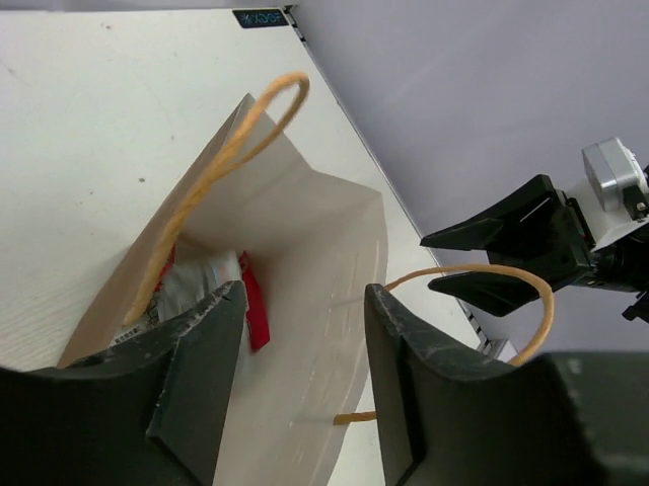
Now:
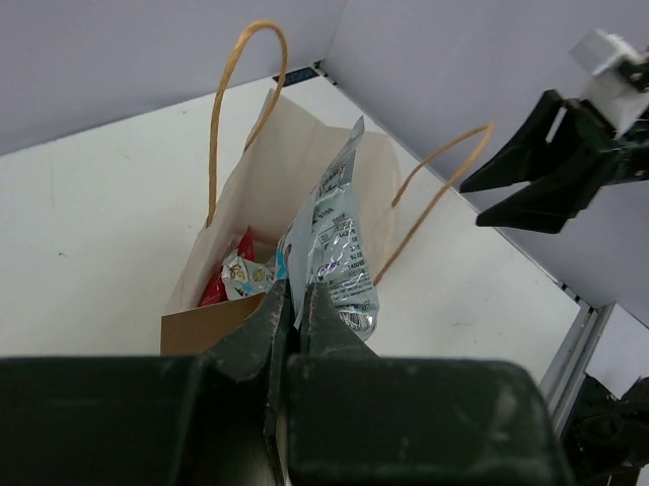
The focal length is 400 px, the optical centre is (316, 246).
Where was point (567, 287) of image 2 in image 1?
[473, 317]
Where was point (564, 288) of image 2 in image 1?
[470, 318]
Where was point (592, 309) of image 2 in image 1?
[488, 341]
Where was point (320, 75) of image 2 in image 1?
[289, 24]
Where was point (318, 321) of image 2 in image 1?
on the gripper
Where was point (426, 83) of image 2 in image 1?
[403, 77]
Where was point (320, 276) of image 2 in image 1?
moved
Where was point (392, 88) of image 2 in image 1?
[365, 69]
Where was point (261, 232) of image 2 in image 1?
[186, 235]
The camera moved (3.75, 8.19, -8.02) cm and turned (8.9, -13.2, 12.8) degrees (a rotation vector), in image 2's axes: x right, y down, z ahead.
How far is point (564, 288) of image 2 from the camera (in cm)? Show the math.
Same point in image 1: (470, 318)
Lens distortion: small
Corrected for the turn = (470, 318) rotated by (-8.9, 13.2, -12.8) degrees = (619, 344)
Shift in y = 344 - 288 = 56 px
Pixels from centre = 344 - 246 = 98 px
Depth = (focal length · move down - pixels from centre · move ahead) / shift = (400 · 8.19 - 98 · (-8.02)) / 56 = (3276 - (-785.96)) / 56 = 4061.96 / 56 = 72.5 cm
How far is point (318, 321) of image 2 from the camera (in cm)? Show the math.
Same point in image 1: it moves with the camera, so can't triangulate
Depth ≈ 10.2 cm
